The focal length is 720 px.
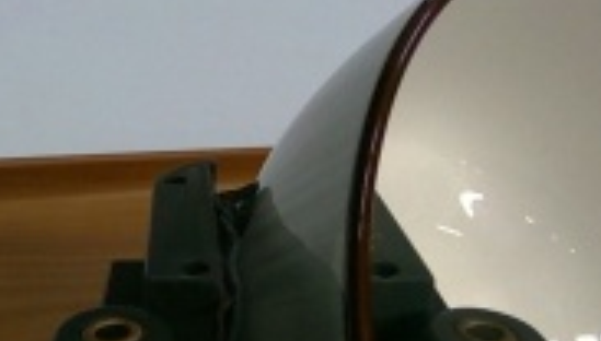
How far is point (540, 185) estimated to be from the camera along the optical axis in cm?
18.4

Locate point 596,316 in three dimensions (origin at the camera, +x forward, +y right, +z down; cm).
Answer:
(18.4, 7.1, 3.6)

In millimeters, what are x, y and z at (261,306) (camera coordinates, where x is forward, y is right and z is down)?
(90, -5, 17)

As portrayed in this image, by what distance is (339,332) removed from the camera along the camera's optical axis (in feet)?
0.252

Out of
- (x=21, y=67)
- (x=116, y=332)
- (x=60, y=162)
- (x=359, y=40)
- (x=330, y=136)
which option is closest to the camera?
(x=116, y=332)

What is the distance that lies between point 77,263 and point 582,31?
0.465 feet

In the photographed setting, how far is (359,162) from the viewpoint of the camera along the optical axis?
85mm

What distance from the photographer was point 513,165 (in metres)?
0.183

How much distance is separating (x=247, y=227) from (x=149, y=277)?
0.023 m

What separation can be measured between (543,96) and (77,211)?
0.432 ft

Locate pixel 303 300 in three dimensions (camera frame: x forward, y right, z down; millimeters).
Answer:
(83, 0, 15)

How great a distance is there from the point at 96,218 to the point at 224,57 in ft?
0.342

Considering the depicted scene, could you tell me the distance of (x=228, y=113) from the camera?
0.903 ft

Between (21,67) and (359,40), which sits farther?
(359,40)

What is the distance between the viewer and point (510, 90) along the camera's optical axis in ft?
0.565

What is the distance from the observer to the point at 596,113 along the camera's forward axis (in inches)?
7.00

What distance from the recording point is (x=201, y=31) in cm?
29.4

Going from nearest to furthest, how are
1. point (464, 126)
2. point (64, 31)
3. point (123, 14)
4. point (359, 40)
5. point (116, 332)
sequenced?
1. point (116, 332)
2. point (464, 126)
3. point (64, 31)
4. point (123, 14)
5. point (359, 40)

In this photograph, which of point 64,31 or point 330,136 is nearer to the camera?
point 330,136

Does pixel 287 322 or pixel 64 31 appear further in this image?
pixel 64 31

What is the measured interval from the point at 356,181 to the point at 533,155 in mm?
110

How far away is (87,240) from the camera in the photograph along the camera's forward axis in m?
0.207
